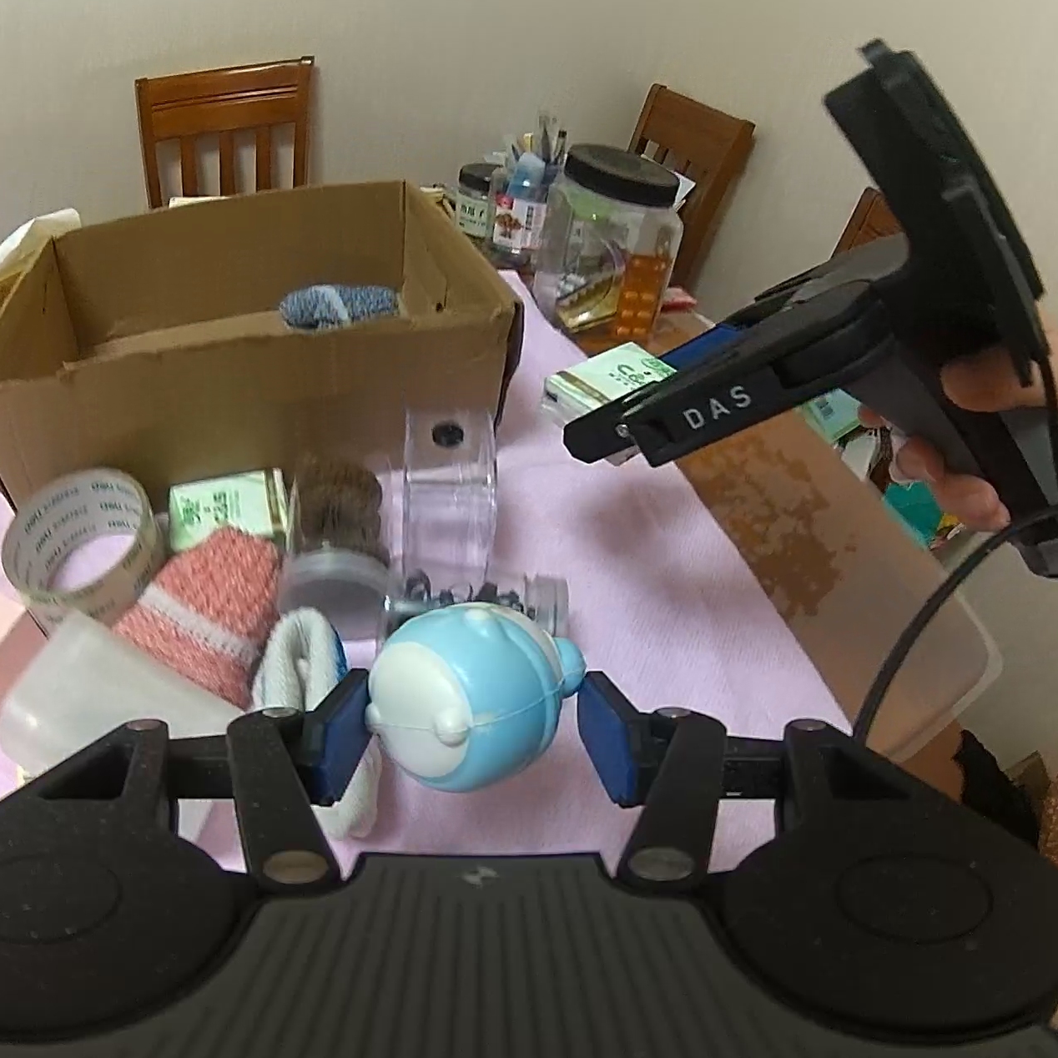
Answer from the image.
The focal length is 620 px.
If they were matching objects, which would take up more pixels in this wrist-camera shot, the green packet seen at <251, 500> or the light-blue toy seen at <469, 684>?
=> The light-blue toy
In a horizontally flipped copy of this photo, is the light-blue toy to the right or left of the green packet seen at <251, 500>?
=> Left
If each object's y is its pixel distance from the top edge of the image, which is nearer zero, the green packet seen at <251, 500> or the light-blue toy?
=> The green packet
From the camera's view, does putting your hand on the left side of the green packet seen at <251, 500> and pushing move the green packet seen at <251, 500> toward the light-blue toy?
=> Yes
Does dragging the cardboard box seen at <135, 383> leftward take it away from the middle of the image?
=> Yes
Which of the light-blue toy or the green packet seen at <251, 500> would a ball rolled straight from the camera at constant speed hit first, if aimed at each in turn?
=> The light-blue toy
